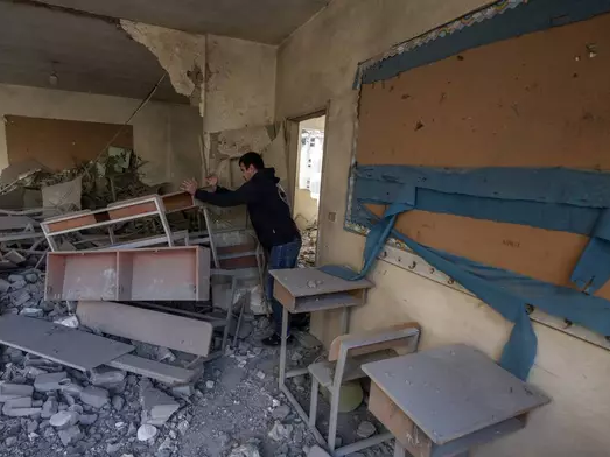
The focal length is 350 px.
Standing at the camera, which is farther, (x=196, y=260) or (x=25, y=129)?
(x=25, y=129)

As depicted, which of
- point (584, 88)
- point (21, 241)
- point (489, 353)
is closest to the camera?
point (584, 88)

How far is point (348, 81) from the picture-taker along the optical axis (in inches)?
101

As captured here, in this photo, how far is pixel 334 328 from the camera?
2824mm

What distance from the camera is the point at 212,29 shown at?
3.30 meters

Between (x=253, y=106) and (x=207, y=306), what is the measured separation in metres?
2.16

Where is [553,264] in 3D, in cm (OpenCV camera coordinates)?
(92, 13, 136)

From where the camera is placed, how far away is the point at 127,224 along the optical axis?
5.16m

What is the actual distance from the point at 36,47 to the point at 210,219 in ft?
10.5

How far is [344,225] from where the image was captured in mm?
2619

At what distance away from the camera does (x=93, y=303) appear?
267 cm

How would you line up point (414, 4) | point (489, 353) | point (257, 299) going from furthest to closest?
point (257, 299) > point (414, 4) > point (489, 353)

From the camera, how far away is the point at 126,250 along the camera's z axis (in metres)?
2.62

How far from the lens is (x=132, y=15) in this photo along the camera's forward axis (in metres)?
3.04

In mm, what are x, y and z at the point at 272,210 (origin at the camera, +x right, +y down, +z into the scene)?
(-283, -152, 2895)

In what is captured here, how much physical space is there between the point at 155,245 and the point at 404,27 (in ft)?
7.95

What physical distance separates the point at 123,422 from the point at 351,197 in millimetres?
2037

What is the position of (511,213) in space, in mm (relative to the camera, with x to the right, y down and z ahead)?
(839, -60, 1480)

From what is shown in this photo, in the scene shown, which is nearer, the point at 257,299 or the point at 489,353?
the point at 489,353

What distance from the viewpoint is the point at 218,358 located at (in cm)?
270

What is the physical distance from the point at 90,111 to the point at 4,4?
4734 millimetres

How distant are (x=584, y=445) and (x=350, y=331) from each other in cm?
146
